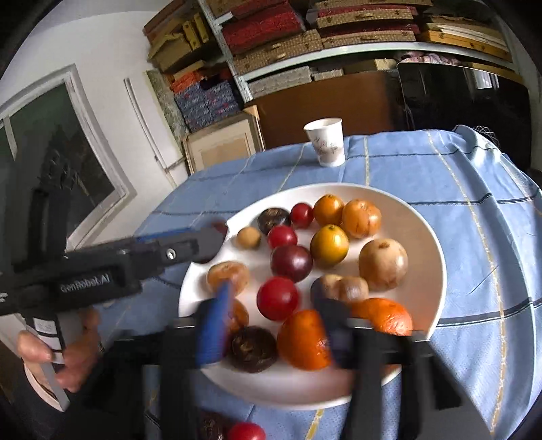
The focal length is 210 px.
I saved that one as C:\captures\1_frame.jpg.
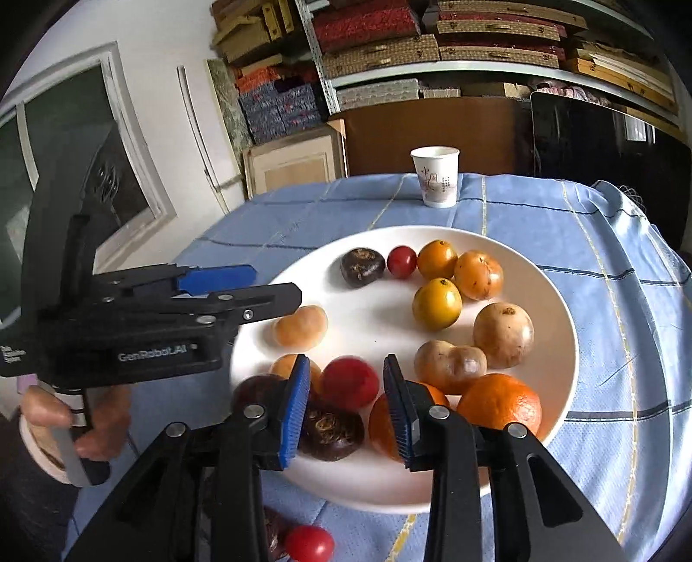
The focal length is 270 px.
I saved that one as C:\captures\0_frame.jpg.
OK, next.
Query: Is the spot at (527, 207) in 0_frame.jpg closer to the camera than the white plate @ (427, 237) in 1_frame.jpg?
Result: no
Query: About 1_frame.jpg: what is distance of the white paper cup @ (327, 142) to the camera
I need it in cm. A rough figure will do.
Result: 35 centimetres
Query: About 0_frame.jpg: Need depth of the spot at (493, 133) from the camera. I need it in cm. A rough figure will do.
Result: 84 centimetres
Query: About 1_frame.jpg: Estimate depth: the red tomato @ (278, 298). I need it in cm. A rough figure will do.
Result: 15 centimetres
